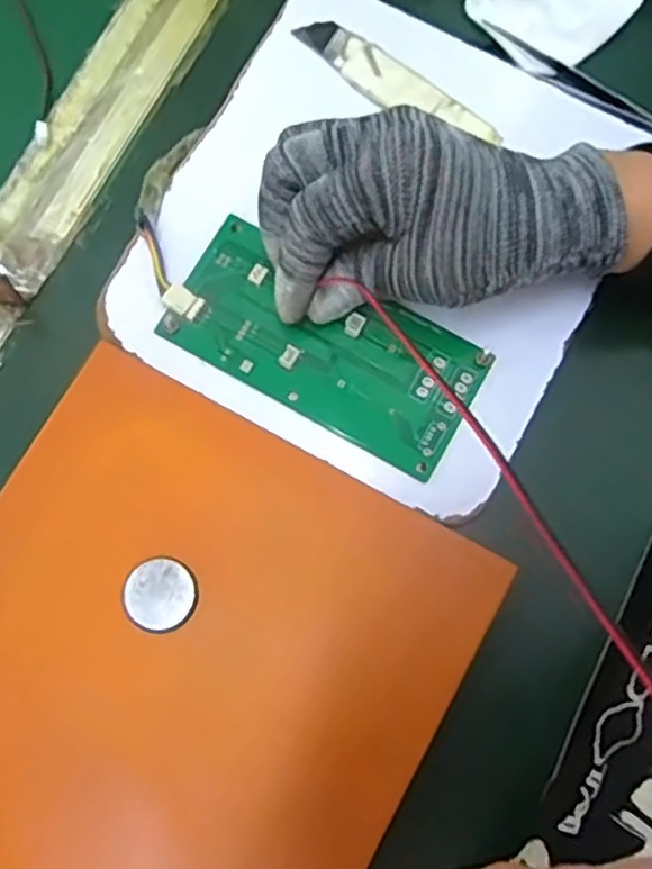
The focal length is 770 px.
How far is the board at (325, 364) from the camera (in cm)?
33.4
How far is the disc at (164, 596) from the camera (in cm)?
30.9
